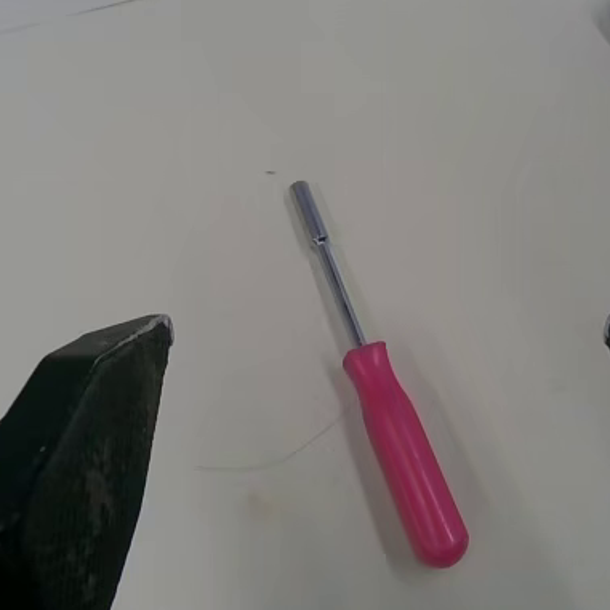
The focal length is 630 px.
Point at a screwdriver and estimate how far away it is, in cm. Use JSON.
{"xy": [428, 513], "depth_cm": 22.2}
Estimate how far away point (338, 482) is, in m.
0.244
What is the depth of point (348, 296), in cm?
27.7
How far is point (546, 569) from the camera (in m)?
0.238
